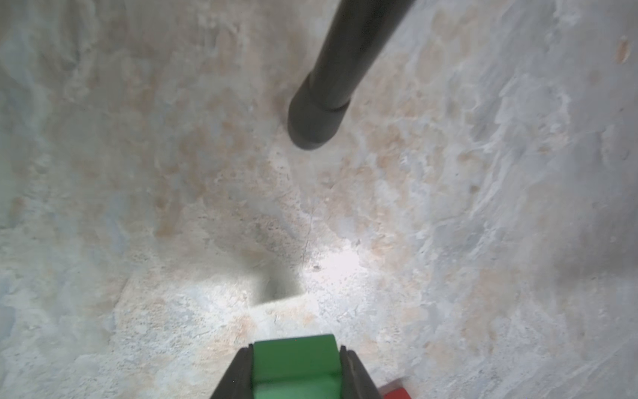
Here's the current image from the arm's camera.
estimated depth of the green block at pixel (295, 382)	0.075m.
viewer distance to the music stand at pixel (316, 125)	0.082m.
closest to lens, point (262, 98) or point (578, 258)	Point (262, 98).
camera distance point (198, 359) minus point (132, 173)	0.028m.
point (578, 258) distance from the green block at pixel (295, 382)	0.188m.
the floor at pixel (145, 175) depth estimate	0.085m.
